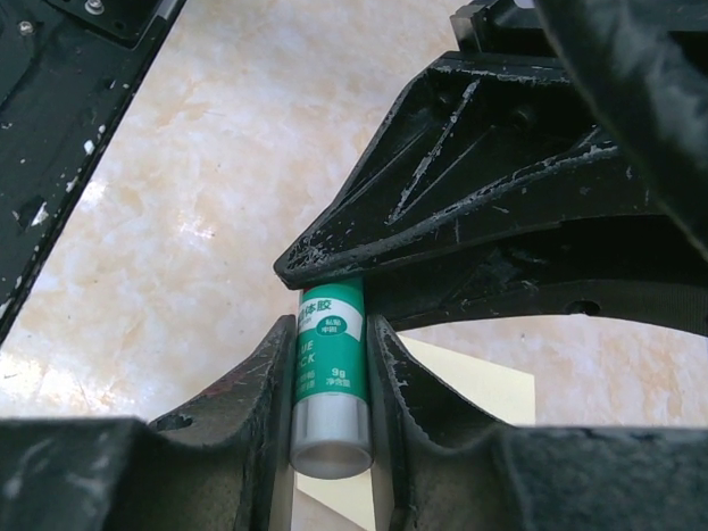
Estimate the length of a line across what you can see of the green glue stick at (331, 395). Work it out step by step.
Actual size ≈ 5.0 cm
Edge pixels: (331, 283), (331, 479)
Size in the image = 479 − 283 = 196 px
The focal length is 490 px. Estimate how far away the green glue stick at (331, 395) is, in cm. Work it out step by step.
Distance = focal length × actual size ÷ size in the image = 490 × 5.0 ÷ 196 = 12.5 cm
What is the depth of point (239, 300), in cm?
36.1
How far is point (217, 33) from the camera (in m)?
0.44
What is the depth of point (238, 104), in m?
0.42
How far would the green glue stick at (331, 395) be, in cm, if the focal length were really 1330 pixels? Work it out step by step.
Distance = focal length × actual size ÷ size in the image = 1330 × 5.0 ÷ 196 = 33.9 cm
